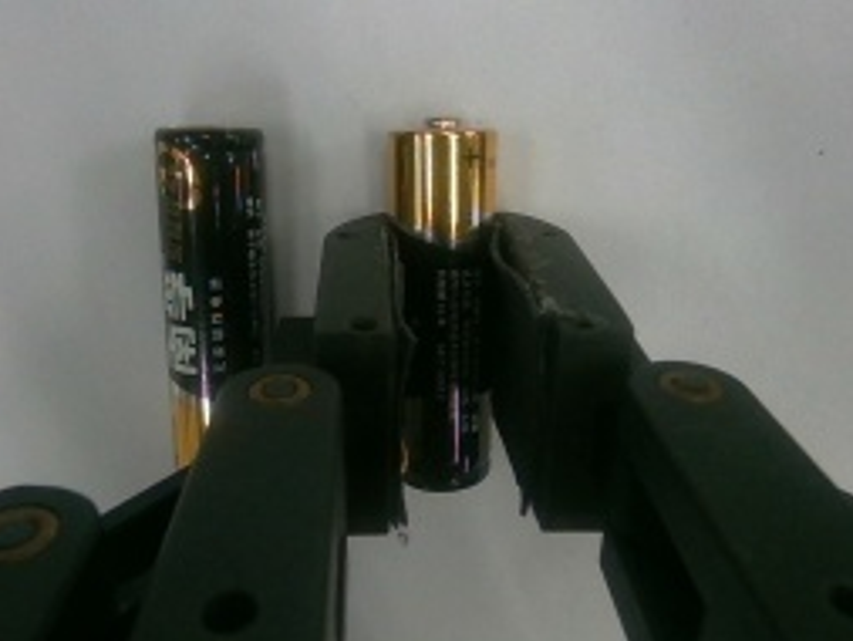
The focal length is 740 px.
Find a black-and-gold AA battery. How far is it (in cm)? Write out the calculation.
Position in the image: (207, 156)
Edges: (163, 297), (267, 291)
Size in pixels = √((267 - 163)² + (297 - 291)²) = 104 px
Actual size ≈ 1.4 cm
Depth = focal length × actual size / size in pixels = 740 × 1.4 / 104 = 10.0 cm
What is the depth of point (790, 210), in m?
0.105
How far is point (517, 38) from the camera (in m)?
0.100
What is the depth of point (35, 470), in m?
0.114
